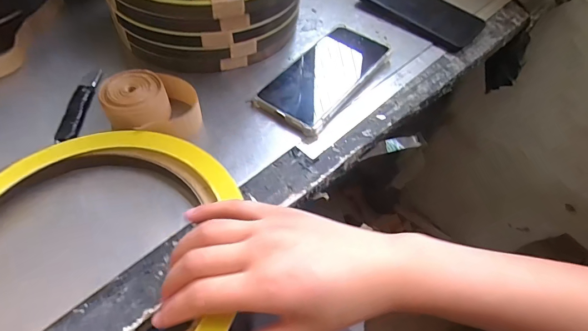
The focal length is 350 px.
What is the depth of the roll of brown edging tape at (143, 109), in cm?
33.8
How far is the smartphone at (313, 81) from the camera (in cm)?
39.5
